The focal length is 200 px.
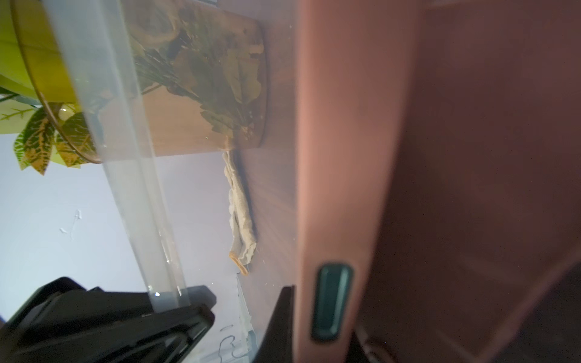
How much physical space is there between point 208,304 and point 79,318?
5.8 centimetres

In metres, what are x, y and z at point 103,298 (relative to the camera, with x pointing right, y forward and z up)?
(-0.099, 0.105, -0.056)

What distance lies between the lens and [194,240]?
592 millimetres

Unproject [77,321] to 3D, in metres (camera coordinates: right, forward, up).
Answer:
(-0.105, 0.098, -0.063)

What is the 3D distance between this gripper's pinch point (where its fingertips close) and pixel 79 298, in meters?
0.111

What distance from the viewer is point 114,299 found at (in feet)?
0.347

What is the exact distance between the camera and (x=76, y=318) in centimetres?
9.8

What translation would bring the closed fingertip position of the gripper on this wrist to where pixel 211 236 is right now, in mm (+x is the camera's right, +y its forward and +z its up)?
(-253, 517, -101)

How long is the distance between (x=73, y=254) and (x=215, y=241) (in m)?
0.314

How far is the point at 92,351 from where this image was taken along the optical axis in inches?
3.44

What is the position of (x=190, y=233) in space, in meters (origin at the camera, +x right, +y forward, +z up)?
(-0.301, 0.585, -0.139)

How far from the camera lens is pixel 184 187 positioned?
0.559 meters

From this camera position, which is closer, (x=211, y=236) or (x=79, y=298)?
(x=79, y=298)

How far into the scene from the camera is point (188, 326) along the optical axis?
0.109m

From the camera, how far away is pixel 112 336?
0.091 metres

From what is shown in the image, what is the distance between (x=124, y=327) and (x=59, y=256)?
60.1 centimetres

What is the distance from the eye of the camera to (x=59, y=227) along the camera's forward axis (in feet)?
1.506

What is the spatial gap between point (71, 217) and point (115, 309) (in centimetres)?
55.6

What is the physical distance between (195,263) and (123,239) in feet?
0.619

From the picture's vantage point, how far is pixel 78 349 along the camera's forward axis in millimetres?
87

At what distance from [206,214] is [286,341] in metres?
0.592
